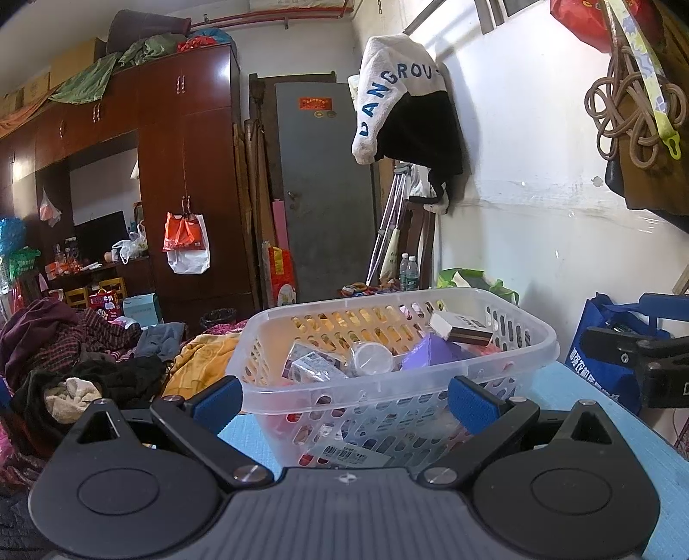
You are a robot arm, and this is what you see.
- How far off is the spot at pixel (x=513, y=300) from whoever took this picture (centimeters)? Just the number.
= 80.3
- What's the depth to the spot at pixel (x=261, y=354) (centimeters)? Just the number.
= 32.6
- How far does the spot at pixel (x=261, y=354) sit from the spot at pixel (x=363, y=181) (centimeters)? Just the number.
= 250.0
- Taking depth into account, what's the distance between the spot at pixel (x=190, y=192) and the spot at pixel (x=158, y=94) (centimeters)? Just the number.
= 87.6
- Order the spot at pixel (x=190, y=192) and the spot at pixel (x=243, y=338) by distance to the camera: which is closest?
= spot at pixel (x=243, y=338)
- From the camera's point of view, is the spot at pixel (x=158, y=94) or the spot at pixel (x=529, y=331) farther away?
= spot at pixel (x=158, y=94)
- Guess how far the spot at pixel (x=363, y=181) is from the lens. Report lengths in centimeters. Just the number.
= 255.8
